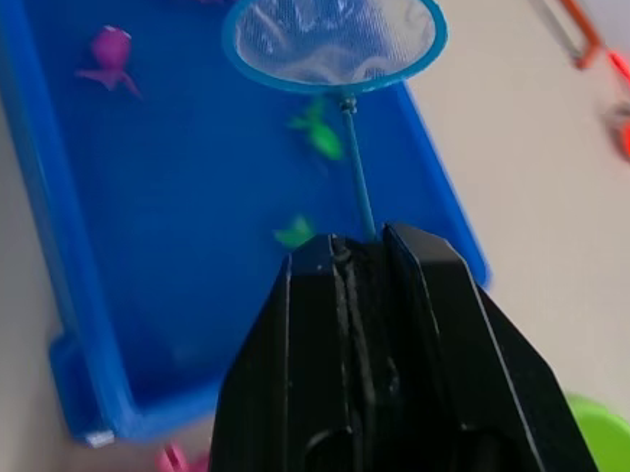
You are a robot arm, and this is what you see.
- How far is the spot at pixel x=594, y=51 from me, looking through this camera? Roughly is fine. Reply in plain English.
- It's roughly 570 mm from the lens.
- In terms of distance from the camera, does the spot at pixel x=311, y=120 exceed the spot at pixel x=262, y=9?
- yes
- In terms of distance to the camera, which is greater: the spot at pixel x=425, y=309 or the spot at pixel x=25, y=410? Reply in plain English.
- The farther one is the spot at pixel x=25, y=410.
